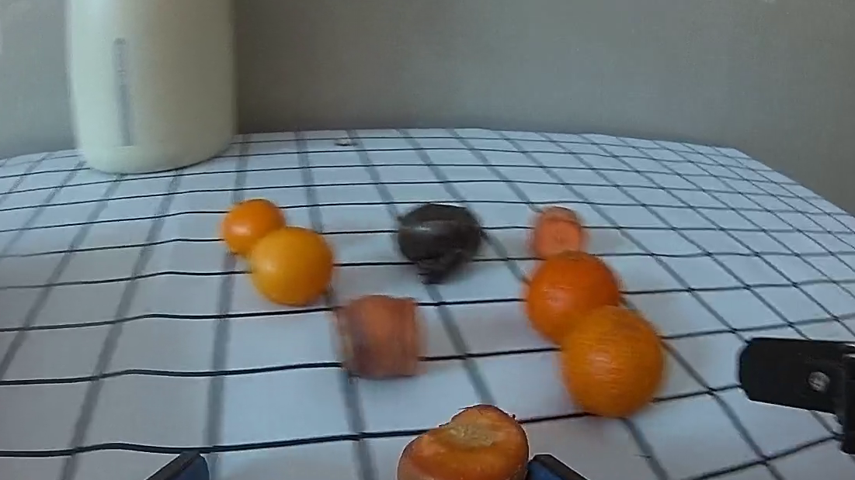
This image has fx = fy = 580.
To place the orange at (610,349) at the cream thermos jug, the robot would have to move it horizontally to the left in the image.
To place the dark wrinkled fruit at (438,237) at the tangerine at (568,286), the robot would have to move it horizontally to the right in the image.
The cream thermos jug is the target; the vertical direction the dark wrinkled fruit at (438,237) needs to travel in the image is up.
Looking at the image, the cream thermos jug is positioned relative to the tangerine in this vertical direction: up.
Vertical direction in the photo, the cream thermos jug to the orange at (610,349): down.
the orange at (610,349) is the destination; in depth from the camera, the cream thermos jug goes closer
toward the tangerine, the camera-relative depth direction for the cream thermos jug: closer
